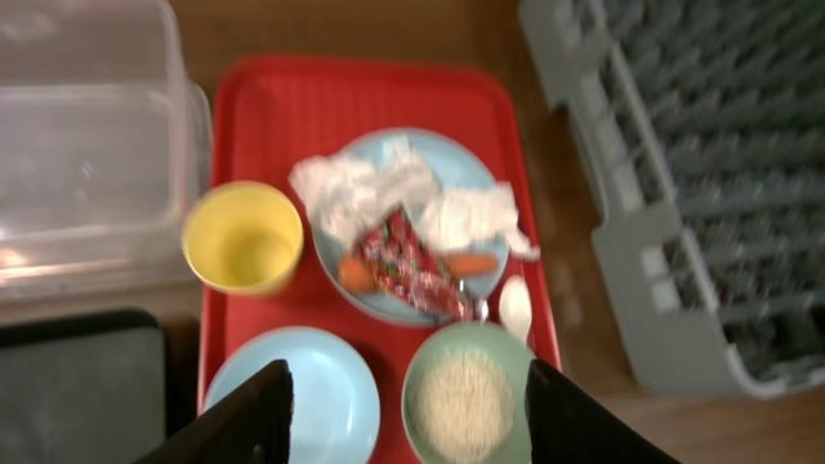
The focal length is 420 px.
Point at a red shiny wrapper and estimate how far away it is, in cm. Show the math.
Pixel: (407, 268)
Endpoints: (374, 228), (447, 315)
Apparent size = sqrt((447 - 374)^2 + (315 - 228)^2) = 114 px
True size: about 9.6 cm
Distance = focal length * true size / apparent size = 420 * 9.6 / 114 = 35.4 cm
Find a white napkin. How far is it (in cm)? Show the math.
Pixel: (351, 191)
Endpoints: (292, 187), (513, 201)
Apparent size = sqrt((513 - 292)^2 + (201 - 187)^2) = 221 px
True size: about 20.2 cm
Distance = focal length * true size / apparent size = 420 * 20.2 / 221 = 38.4 cm
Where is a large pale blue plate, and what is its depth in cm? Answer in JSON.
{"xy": [337, 418], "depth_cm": 33.2}
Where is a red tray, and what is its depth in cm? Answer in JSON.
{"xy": [299, 103], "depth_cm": 41.5}
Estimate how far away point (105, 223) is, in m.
0.341
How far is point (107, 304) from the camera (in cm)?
32.6
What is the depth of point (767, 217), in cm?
45.7
